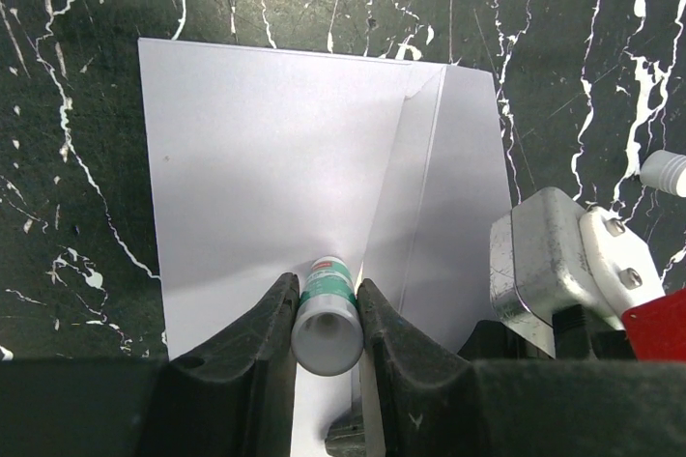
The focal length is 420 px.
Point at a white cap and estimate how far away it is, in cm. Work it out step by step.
Position in the image: (673, 173)
Edge pixels: (668, 192), (678, 155)
Apparent size = √((678 − 668)² + (192 − 155)²) = 38 px
Real size ≈ 1.9 cm
Depth = focal length × real size ÷ apparent size = 420 × 1.9 ÷ 38 = 21.0 cm
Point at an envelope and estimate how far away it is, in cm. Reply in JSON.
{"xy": [326, 155], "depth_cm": 16.2}
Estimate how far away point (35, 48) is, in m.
0.121
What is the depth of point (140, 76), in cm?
13.2
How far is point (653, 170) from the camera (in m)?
0.219
